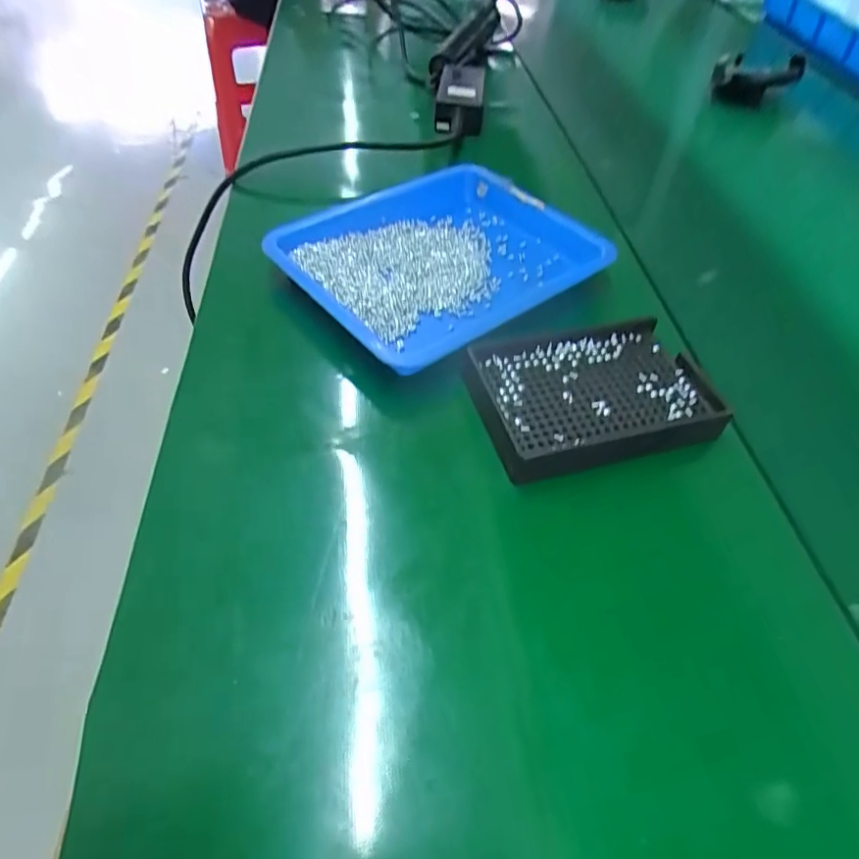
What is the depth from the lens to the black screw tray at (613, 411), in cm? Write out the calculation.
Opposite edges: (483, 425), (703, 373)
Real size across the view ≈ 13.9 cm
Size in pixels = √((703 - 483)² + (425 - 373)²) = 226 px
Focal length ≈ 550 px
Distance = focal length × real size / size in pixels = 550 × 13.9 / 226 = 33.8 cm
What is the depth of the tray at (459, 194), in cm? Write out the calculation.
Opposite edges: (262, 243), (614, 258)
Real size across the view ≈ 27.1 cm
Size in pixels = √((614 - 262)² + (258 - 243)²) = 352 px
Distance = focal length × real size / size in pixels = 550 × 27.1 / 352 = 42.3 cm
